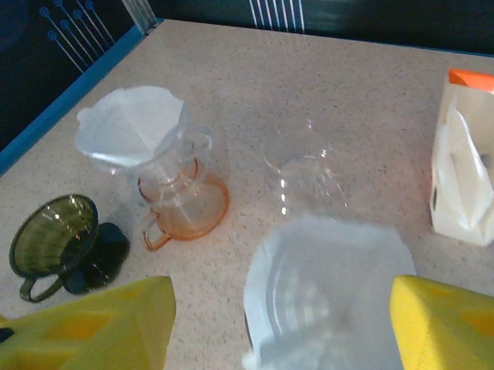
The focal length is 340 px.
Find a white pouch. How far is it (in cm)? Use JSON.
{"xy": [467, 164], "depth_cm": 32.3}
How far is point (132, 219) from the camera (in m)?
0.477
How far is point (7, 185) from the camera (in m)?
0.572
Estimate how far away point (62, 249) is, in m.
0.428
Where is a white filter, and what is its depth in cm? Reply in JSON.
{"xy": [129, 125], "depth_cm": 31.7}
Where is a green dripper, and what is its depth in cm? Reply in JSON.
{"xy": [51, 241], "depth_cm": 42.0}
